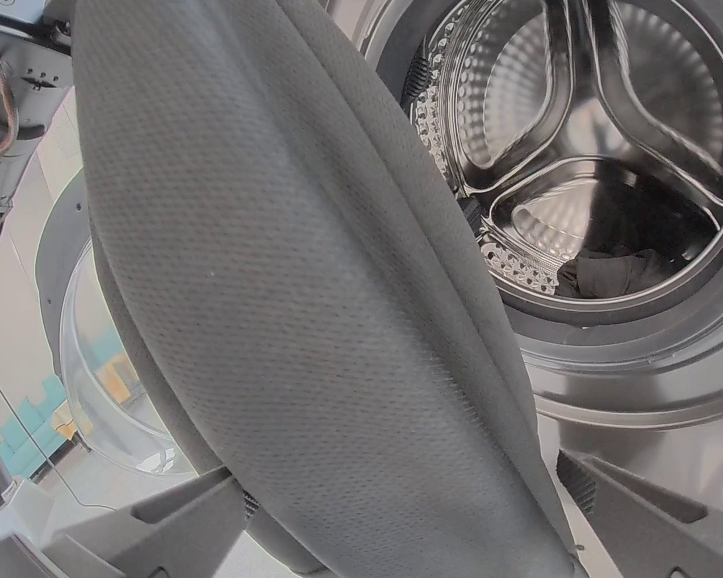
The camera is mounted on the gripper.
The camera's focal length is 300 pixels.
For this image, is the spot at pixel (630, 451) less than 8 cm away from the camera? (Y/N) N
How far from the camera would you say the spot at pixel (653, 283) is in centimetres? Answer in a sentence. The distance between the camera and the spot at pixel (653, 283) comes out to 22 cm.
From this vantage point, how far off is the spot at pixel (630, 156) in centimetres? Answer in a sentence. The camera sees the spot at pixel (630, 156) at a depth of 28 cm.
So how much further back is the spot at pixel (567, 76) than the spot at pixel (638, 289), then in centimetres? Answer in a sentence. Behind the spot at pixel (638, 289), at a greater camera distance, sits the spot at pixel (567, 76), by 5 cm.
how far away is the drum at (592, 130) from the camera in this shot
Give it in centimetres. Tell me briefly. The drum at (592, 130) sits 30 cm from the camera.
